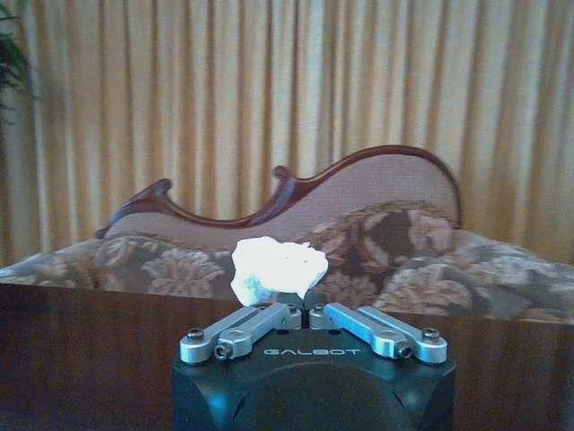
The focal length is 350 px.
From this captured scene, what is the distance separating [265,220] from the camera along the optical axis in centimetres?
163.7

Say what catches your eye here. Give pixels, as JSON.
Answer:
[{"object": "dark tabletop", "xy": [91, 351]}, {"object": "white crumpled scrap", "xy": [279, 268]}]

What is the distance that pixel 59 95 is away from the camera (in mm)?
2188

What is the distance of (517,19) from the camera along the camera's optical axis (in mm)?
1911

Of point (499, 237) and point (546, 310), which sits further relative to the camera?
point (499, 237)

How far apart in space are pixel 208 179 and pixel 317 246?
1077mm

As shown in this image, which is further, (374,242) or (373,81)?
(373,81)

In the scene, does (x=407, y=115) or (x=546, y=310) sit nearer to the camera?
(x=546, y=310)

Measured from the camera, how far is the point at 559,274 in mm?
876

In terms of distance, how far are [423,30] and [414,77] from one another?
25.7 centimetres

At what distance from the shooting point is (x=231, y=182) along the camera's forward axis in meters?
2.162

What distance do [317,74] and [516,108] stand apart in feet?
3.733

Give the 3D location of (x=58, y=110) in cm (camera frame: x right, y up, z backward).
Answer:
(-142.3, 67.8, -220.5)

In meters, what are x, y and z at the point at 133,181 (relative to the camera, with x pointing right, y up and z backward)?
(-0.964, 0.231, -2.248)

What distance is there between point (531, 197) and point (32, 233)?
3131 mm

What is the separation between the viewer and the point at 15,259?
235.6 cm

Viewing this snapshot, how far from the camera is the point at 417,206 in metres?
1.304

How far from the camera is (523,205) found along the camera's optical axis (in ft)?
6.492
